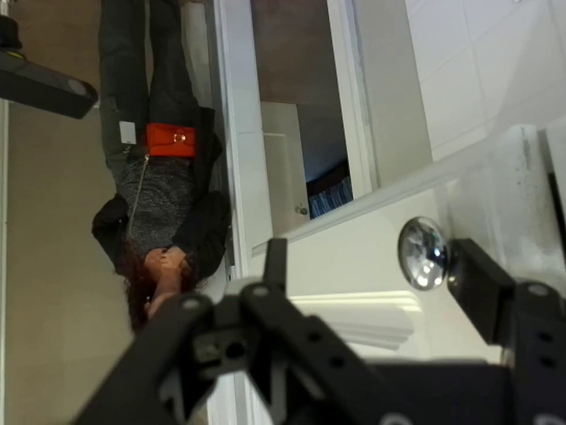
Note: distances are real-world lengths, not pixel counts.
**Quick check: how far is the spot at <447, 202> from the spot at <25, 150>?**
3.19 m

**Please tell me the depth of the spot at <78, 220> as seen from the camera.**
2.84 m

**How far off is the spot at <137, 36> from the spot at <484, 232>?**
1.98 m

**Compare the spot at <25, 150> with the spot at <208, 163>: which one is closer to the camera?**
the spot at <208, 163>

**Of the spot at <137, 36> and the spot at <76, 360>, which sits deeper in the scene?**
the spot at <76, 360>

